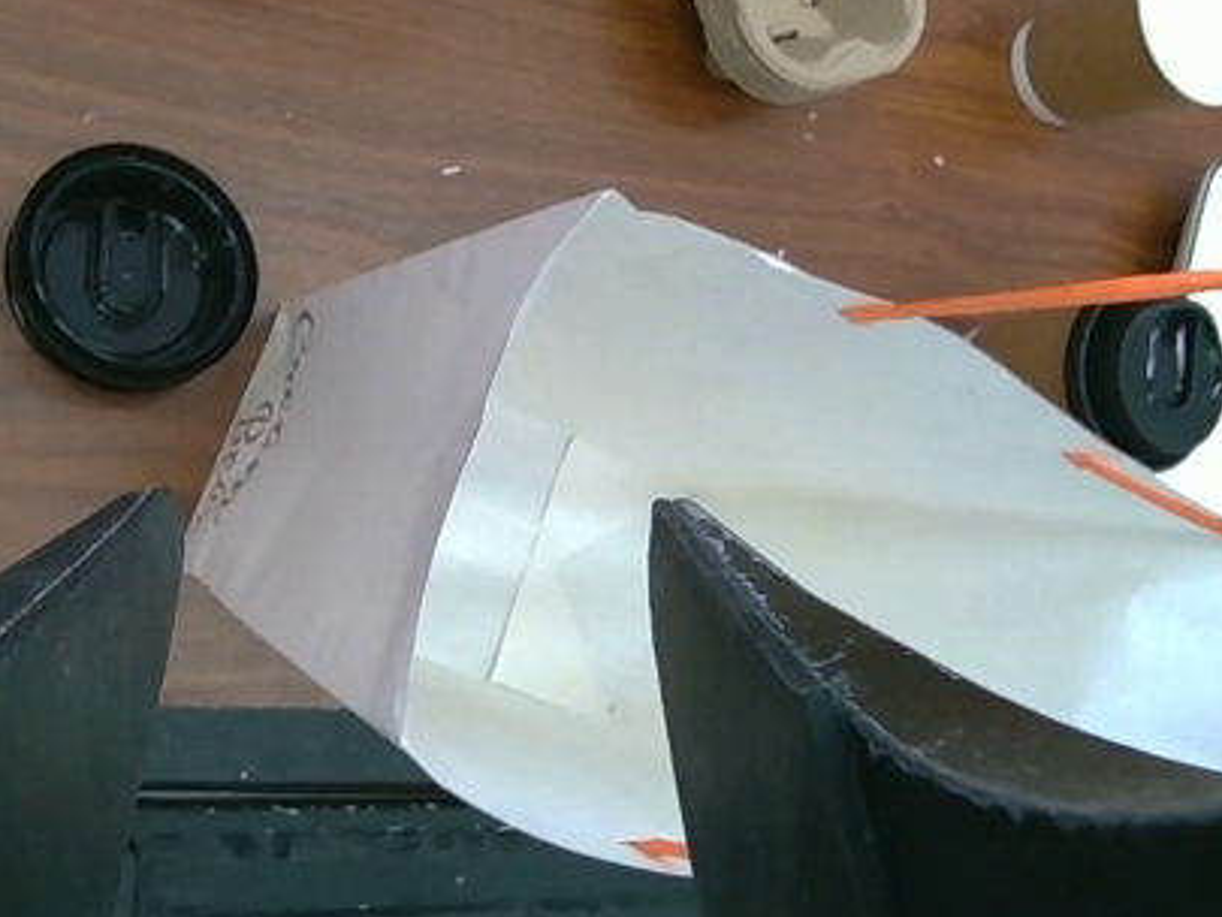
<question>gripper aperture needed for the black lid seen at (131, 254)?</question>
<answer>Roughly 8.8 centimeters.</answer>
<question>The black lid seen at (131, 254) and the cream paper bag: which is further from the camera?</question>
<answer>The black lid.</answer>
